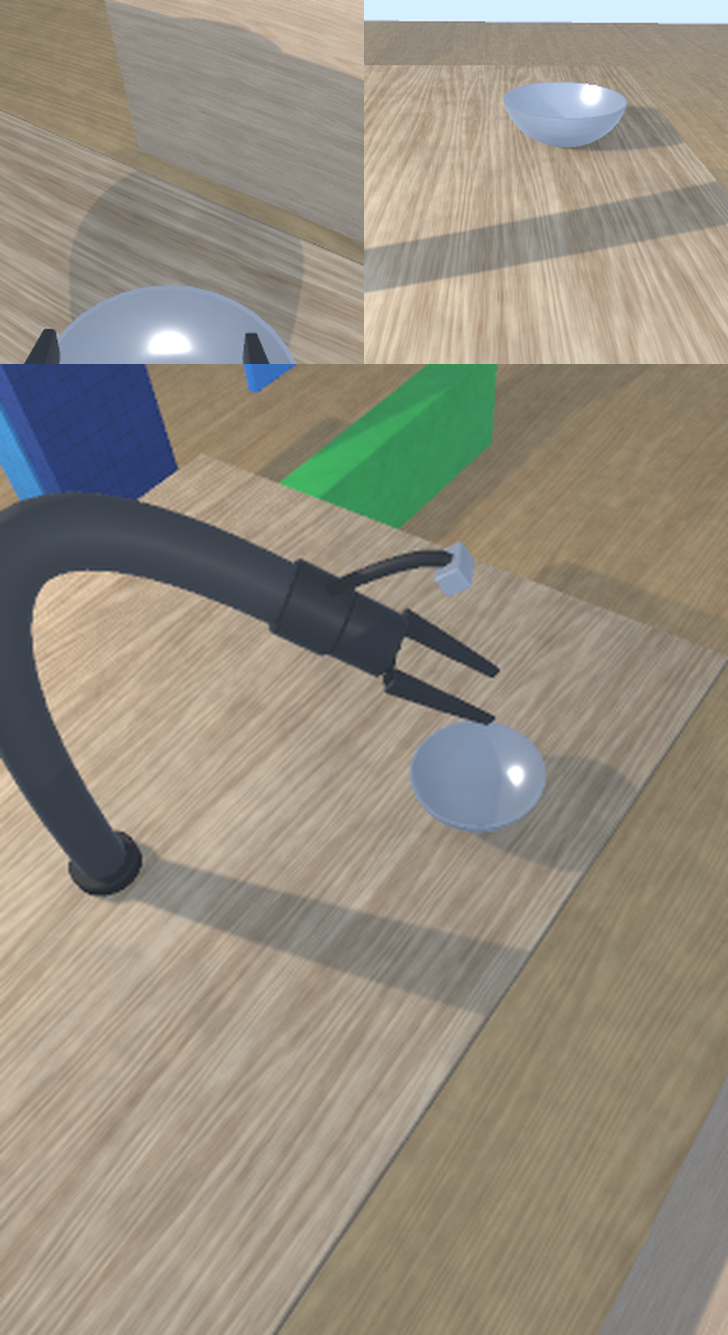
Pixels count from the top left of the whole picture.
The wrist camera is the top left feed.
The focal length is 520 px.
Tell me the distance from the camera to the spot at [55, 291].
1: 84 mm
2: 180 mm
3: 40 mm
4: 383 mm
4

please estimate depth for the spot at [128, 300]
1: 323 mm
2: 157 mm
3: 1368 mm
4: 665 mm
1

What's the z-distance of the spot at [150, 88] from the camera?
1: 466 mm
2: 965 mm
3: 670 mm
2

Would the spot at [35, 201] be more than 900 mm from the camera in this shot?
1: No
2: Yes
1

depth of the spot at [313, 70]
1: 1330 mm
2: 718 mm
2

